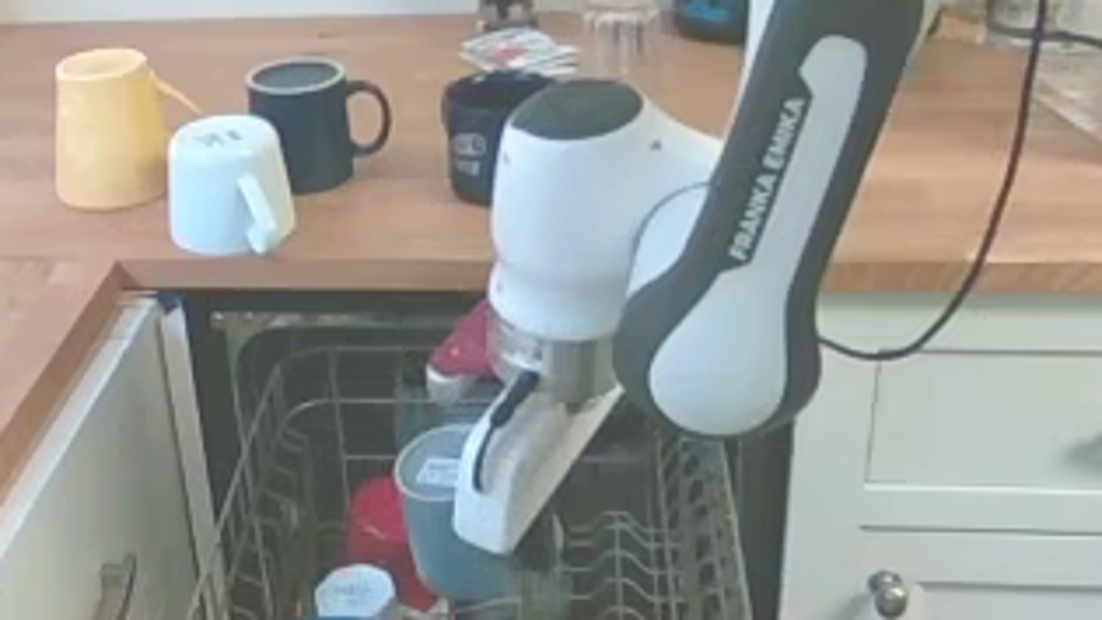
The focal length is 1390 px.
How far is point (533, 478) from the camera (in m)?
0.807
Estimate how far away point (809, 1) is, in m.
0.586
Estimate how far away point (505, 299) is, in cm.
79.4
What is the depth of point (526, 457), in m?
0.783
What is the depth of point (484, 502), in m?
0.790
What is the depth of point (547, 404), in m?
0.806
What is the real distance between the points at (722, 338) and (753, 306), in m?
0.021
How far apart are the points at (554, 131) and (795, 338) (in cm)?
16.3
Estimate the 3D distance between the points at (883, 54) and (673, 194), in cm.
17.4
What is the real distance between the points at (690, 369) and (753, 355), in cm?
2.9
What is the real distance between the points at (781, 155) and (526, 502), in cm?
29.3
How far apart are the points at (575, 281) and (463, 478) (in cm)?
13.3
